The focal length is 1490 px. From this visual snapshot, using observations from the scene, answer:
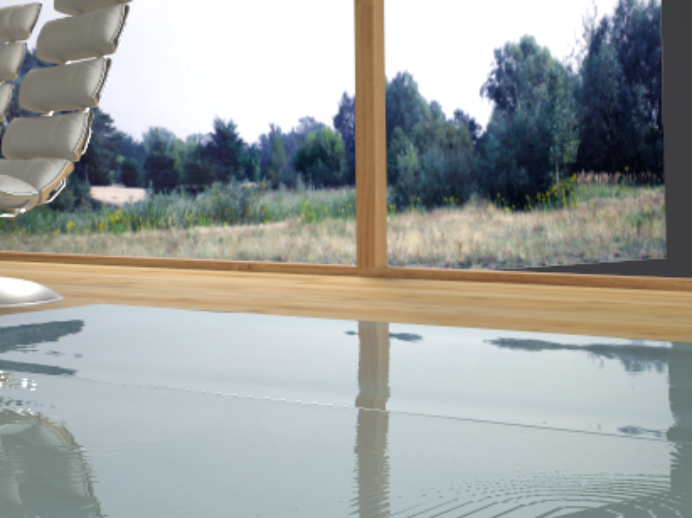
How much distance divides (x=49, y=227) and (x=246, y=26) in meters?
1.21

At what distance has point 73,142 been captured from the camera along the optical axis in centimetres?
398

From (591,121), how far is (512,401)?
236 centimetres

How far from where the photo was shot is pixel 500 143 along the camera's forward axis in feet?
15.6

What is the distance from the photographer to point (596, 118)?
4582 mm

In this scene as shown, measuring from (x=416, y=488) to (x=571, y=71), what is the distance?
10.1ft

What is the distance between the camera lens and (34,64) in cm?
581

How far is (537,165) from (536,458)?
9.37ft

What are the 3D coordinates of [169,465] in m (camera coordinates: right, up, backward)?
(-0.22, -0.25, -1.84)

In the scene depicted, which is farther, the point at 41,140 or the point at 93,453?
the point at 41,140

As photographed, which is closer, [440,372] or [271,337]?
[440,372]

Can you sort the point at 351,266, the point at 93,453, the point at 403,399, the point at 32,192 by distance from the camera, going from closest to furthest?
the point at 93,453, the point at 403,399, the point at 32,192, the point at 351,266

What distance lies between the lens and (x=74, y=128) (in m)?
3.98

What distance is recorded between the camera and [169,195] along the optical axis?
5.48 m

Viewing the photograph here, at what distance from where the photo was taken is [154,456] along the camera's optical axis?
74.6 inches

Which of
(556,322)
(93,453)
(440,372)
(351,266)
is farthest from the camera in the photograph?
(351,266)

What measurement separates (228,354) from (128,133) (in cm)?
277

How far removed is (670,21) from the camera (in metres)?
4.44

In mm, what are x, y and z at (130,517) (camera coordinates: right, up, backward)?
(-224, -266, -1570)

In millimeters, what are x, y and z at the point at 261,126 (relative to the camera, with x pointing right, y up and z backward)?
(-296, 464, -5237)

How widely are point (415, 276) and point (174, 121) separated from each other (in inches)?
45.0

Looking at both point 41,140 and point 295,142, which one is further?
point 295,142

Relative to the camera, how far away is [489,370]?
271 cm
